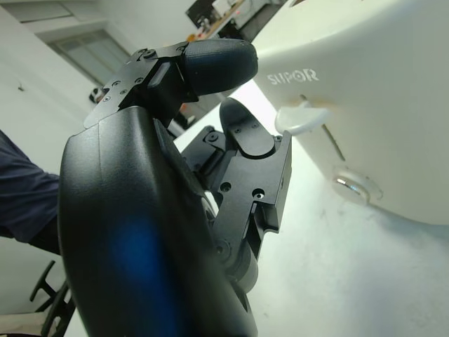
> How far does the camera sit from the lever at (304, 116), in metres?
0.118 m
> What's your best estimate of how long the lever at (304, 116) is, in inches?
1.2 in
